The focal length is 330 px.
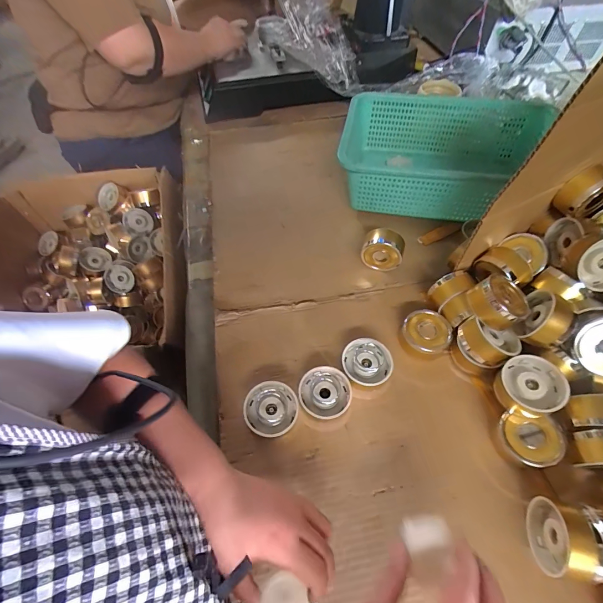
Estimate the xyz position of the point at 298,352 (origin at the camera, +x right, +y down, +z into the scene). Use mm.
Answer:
(-4, 74, 473)

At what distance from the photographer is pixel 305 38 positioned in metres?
0.774

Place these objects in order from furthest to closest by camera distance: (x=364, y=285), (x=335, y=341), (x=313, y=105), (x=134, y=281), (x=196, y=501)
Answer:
(x=313, y=105), (x=134, y=281), (x=364, y=285), (x=335, y=341), (x=196, y=501)

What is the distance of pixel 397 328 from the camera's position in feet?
1.610

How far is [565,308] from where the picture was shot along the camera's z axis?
1.213ft

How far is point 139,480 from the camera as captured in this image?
234mm

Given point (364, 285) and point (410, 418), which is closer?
point (410, 418)

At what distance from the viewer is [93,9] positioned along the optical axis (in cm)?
59.2

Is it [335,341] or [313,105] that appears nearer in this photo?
[335,341]

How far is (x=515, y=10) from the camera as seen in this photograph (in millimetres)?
793

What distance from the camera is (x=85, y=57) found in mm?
717

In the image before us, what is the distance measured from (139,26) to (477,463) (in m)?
0.922

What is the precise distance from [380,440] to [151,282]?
2.050ft

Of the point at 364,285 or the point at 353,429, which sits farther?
the point at 364,285

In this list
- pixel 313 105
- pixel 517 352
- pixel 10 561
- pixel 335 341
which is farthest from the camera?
pixel 313 105

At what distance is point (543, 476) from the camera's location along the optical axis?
1.243ft

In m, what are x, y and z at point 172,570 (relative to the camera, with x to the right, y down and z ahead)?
(-0.084, 0.174, 0.211)

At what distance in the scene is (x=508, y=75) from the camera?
0.837 metres

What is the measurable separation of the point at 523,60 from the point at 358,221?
28.61 inches

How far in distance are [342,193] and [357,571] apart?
618 mm

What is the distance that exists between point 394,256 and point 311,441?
0.301 meters

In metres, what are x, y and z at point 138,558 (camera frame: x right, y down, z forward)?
(-0.097, 0.153, 0.194)
